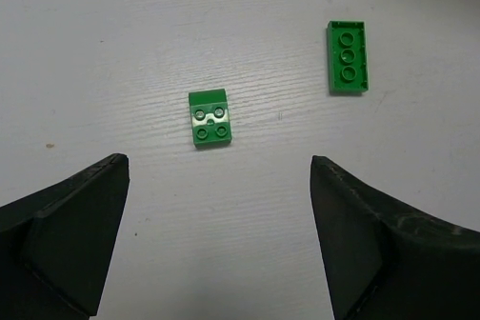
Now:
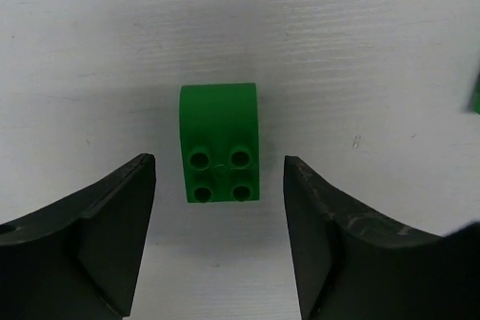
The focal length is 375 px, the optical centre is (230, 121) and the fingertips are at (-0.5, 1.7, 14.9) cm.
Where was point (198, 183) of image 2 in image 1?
[199, 127]
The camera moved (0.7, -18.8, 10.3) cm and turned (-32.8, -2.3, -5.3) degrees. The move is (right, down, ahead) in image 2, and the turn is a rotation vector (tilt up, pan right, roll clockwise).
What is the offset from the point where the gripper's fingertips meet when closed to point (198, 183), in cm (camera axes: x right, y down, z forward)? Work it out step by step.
Match in image 1: (199, 127)
Lens distortion: small
Corrected for the turn = (199, 127) rotated by (32.8, 2.3, 5.3) degrees = (221, -115)
Parallax in y = -115 − 183 = -298 px
Pixels from centre = -115 − 121 = -236 px
Depth = (focal length × move down − pixels from centre × move ahead) ÷ parallax = (375 × (-18.8) − (-236) × 10.3) ÷ (-298) = (-7050 − (-2430.8)) ÷ (-298) = -4619.2 ÷ (-298) = 15.5 cm
Right of the camera = (x − centre x) × depth ÷ focal length = (198 − 230) × 15.5 ÷ 375 = -1.3 cm
Down from the camera = (y − centre y) × depth ÷ focal length = (183 − 121) × 15.5 ÷ 375 = 2.6 cm
Offset = (right, down, depth) − fingertips = (-1.3, 2.6, 15.5) − (-0.5, 1.7, 14.9) = (-0.8, 0.9, 0.6) cm
If I closed now, would that point be between the fingertips? yes
